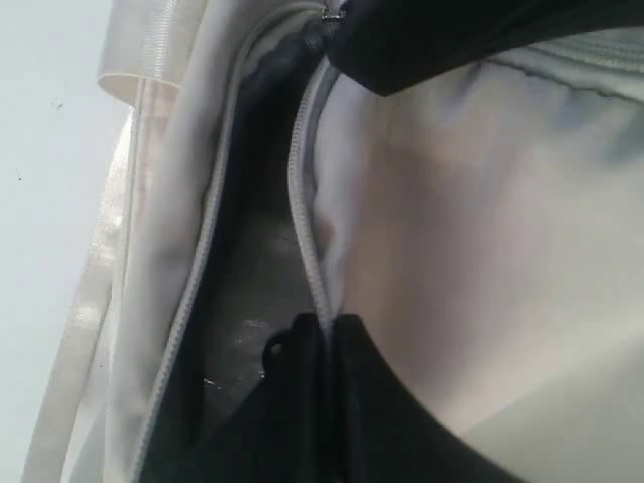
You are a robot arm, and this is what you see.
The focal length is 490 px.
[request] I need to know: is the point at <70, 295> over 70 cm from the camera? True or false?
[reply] false
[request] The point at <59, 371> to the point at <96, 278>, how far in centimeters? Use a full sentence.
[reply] The direct distance between the point at <59, 371> and the point at <96, 278> works out to 5.6 cm.
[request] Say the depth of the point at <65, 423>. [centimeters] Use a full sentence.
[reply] The distance between the lens and the point at <65, 423> is 28.0 cm.
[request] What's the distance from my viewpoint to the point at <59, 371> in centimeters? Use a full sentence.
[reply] The estimated depth of the point at <59, 371> from the camera is 28.1 cm.
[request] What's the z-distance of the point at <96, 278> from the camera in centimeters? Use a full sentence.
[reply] The camera sees the point at <96, 278> at a depth of 28.3 cm.
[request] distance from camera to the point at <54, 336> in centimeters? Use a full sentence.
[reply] From the look of it, the point at <54, 336> is 28.2 cm from the camera.
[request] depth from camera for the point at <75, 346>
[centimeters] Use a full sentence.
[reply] From the look of it, the point at <75, 346> is 28.1 cm from the camera.
